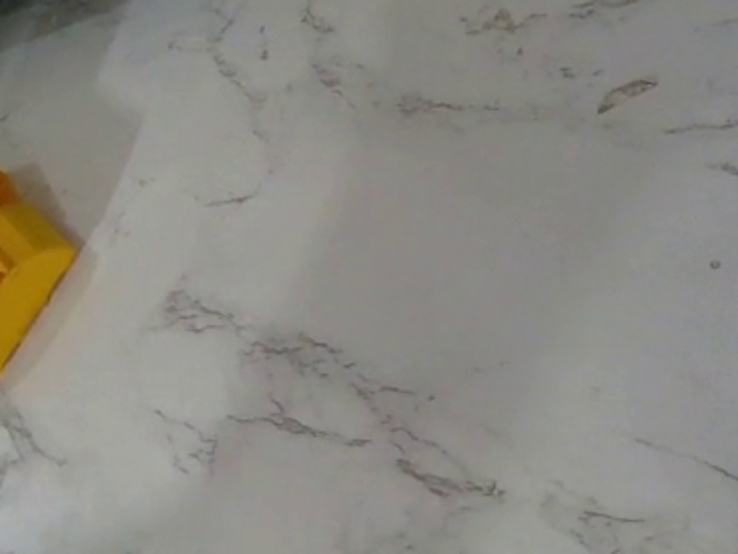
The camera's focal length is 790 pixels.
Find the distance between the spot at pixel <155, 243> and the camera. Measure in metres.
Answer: 0.26 m.
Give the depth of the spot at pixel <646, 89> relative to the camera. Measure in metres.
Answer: 0.21 m.
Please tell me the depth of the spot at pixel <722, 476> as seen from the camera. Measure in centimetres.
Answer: 18 cm.
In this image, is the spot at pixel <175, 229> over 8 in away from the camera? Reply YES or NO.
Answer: YES.
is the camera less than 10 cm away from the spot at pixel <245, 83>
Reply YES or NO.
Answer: NO.
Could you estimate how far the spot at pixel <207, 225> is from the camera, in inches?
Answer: 10 in.
